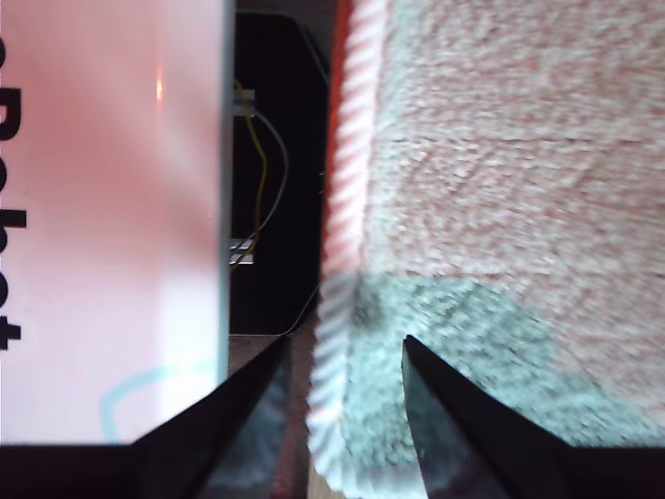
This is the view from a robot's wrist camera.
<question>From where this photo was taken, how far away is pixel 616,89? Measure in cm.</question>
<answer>Close to 14.3 cm.</answer>
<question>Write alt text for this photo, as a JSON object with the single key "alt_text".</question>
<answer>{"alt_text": "A robot gripper over the stitched edge of a fuzzy pink and pale green cloth, beside a glossy pinkish-white panel with black lettering."}</answer>
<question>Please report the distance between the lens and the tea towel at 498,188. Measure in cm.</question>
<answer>14.4 cm.</answer>
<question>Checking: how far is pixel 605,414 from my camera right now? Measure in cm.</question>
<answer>15.3 cm from the camera.</answer>
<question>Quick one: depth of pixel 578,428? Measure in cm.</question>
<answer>Somewhere near 15.3 cm.</answer>
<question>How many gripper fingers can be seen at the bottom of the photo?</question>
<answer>Two gripper fingers can be seen.</answer>
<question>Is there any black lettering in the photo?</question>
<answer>Yes, at the left edge.</answer>
